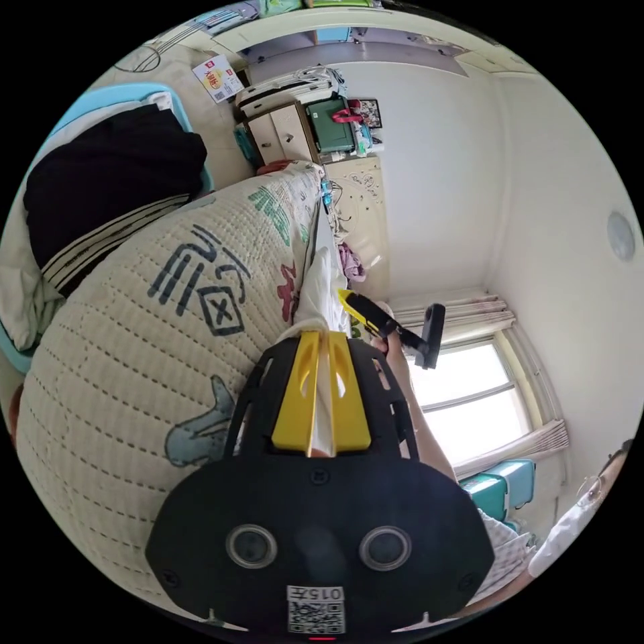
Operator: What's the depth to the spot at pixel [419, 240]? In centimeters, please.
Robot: Around 219.8 centimeters.
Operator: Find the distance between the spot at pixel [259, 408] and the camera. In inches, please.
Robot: I'd say 2.8 inches.
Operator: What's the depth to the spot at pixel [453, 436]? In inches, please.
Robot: Looks like 66.8 inches.
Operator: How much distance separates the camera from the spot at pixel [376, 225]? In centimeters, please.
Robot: Roughly 205.2 centimeters.
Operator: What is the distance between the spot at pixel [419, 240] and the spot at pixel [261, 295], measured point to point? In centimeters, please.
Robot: Close to 268.7 centimeters.
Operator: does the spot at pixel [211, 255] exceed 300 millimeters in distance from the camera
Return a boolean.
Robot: false
